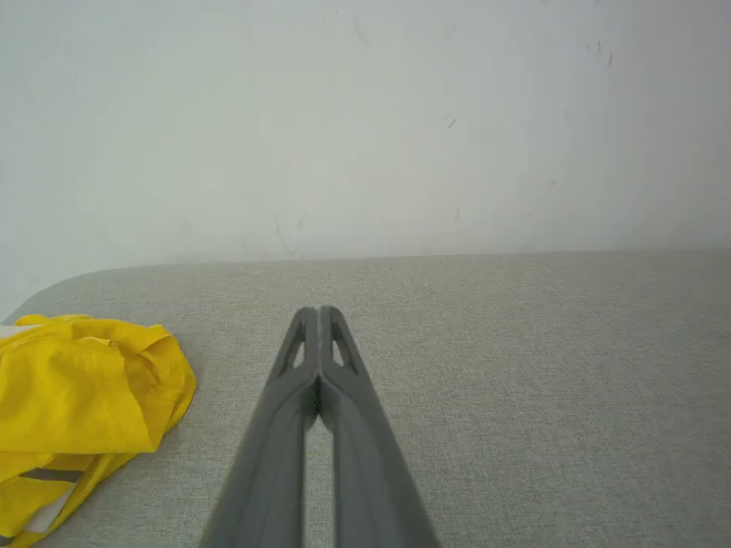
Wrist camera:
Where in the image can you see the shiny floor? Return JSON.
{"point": null}
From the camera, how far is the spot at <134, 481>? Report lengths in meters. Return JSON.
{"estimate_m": 0.209}
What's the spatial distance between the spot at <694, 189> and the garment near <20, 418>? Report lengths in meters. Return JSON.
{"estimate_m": 0.765}
